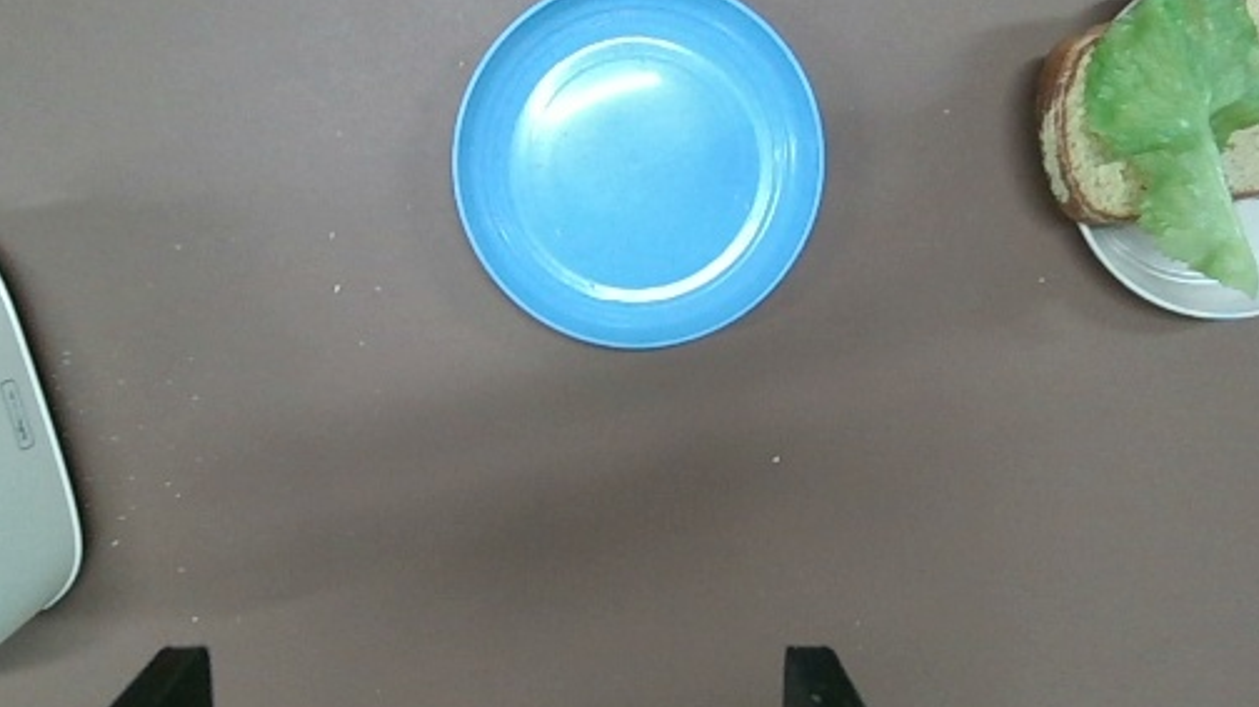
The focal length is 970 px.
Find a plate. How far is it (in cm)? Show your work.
Location: (640, 146)
Edge pixels: (473, 78), (804, 243)
Size in the image = √((804 - 473)² + (243 - 78)²) = 370 px
True size ≈ 19.8 cm
Distance = focal length × true size / size in the image = 970 × 19.8 / 370 = 51.9 cm
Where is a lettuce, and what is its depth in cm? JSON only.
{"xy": [1185, 71], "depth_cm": 47.5}
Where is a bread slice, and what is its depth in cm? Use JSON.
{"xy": [1095, 188], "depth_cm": 50.1}
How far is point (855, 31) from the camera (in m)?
0.532
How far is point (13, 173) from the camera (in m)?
0.529
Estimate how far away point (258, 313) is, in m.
0.543
